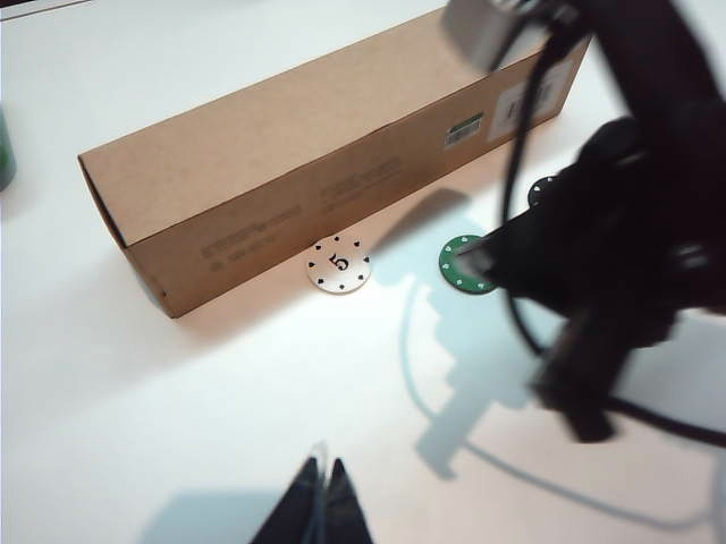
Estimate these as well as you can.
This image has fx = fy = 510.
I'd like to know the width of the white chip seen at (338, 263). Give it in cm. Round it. 3 cm.
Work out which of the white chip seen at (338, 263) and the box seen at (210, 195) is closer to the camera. The box.
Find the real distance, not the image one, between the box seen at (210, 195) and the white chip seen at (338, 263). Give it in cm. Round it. 9 cm.
